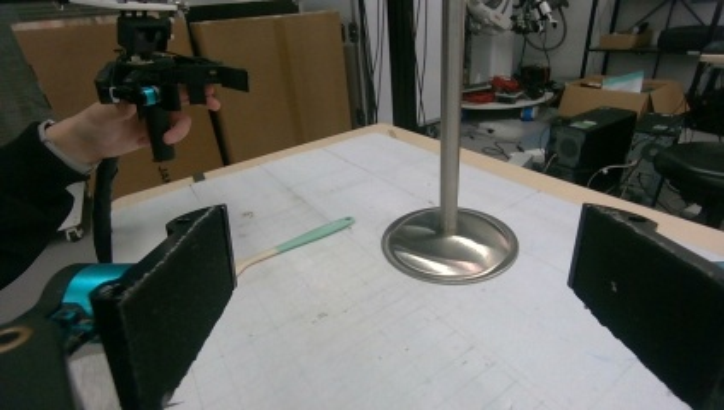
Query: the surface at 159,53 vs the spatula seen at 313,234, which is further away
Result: the spatula seen at 313,234
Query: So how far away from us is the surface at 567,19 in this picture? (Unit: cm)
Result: about 313.0 centimeters
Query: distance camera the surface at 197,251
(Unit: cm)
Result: about 7.5 centimeters
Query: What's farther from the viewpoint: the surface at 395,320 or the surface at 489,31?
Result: the surface at 489,31
